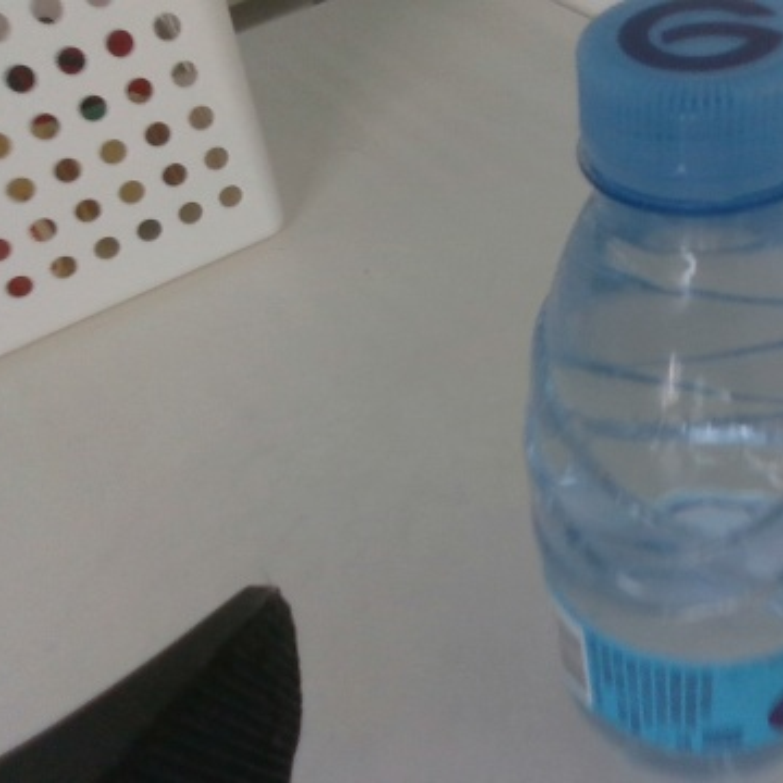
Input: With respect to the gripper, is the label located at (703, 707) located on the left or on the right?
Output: right
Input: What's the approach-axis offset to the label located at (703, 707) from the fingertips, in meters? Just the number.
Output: 0.057
